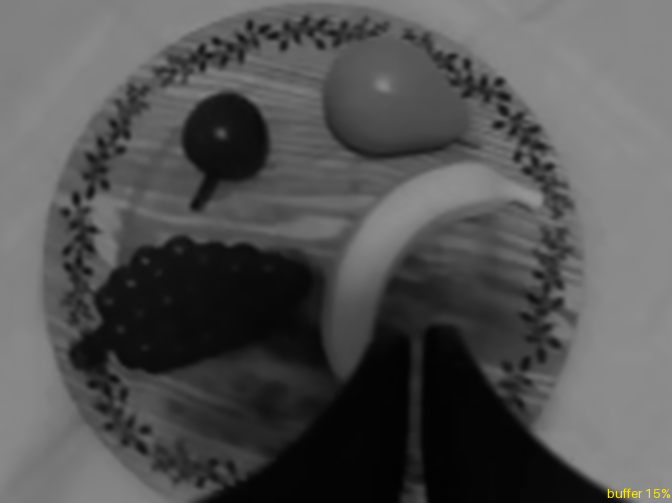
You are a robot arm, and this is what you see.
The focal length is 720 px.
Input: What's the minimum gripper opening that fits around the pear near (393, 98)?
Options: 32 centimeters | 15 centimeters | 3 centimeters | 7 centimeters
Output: 7 centimeters
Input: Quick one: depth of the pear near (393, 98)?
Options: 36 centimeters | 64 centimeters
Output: 36 centimeters
